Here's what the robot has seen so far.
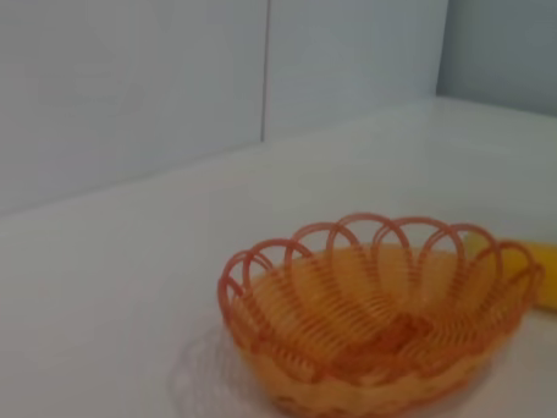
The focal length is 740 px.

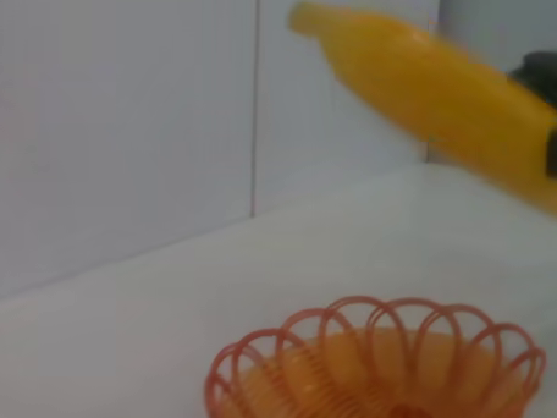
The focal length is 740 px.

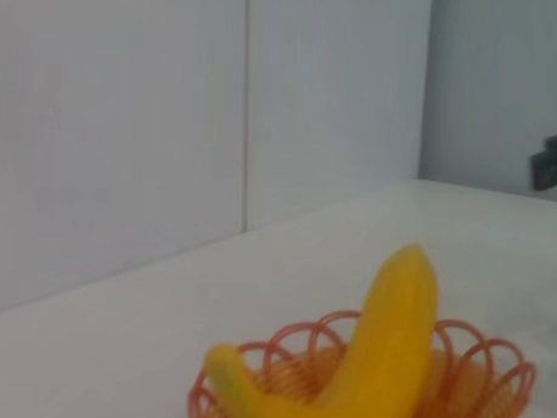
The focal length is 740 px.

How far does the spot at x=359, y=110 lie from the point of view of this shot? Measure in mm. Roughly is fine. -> 829 millimetres
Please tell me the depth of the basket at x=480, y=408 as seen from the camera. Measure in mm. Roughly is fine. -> 369 millimetres
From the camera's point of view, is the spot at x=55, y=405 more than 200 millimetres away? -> Yes
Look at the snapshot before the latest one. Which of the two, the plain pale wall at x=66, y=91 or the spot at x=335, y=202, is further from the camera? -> The spot at x=335, y=202
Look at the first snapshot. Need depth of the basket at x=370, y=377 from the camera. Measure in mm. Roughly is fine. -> 293 millimetres
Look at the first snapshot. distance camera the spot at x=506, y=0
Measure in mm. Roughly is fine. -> 980 millimetres
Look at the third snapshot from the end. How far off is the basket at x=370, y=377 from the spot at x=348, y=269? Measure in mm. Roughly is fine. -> 130 millimetres
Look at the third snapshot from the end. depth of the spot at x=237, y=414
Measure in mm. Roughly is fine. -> 326 millimetres
